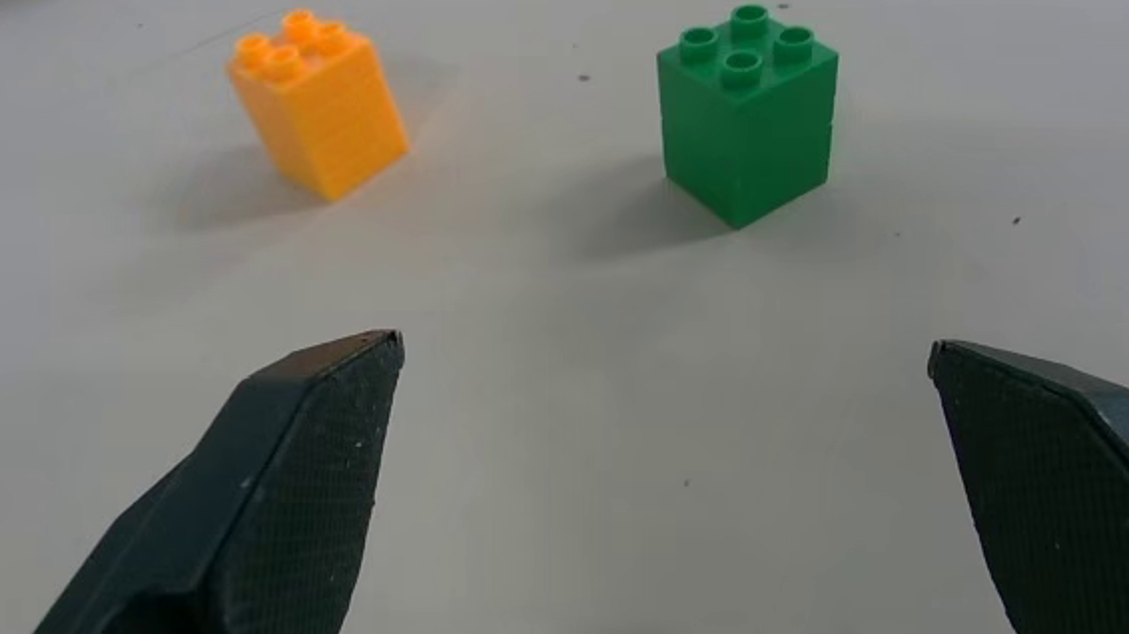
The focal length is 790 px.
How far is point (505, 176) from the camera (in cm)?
23.8
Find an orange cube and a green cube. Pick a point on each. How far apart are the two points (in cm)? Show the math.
Orange cube: pixel (314, 90), depth: about 22.8 cm
Green cube: pixel (747, 82), depth: about 19.0 cm
Difference across the image: about 11.9 cm
Depth difference = 22.8 - 19.0 = 3.8 cm
Distance = sqrt(difference across the image^2 + depth difference^2) = sqrt(11.9^2 + 3.8^2) = 12.5 cm
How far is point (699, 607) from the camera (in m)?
0.132
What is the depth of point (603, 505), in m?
0.151
